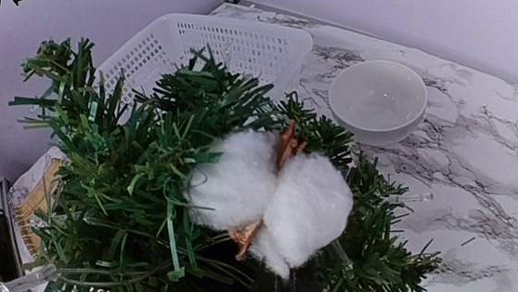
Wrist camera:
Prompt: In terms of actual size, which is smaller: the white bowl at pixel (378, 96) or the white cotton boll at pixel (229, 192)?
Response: The white cotton boll

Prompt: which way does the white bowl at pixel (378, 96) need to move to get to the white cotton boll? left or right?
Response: Left

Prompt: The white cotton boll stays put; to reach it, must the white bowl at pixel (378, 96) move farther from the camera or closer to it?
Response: Closer

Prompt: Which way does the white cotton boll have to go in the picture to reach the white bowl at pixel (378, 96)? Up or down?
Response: Up

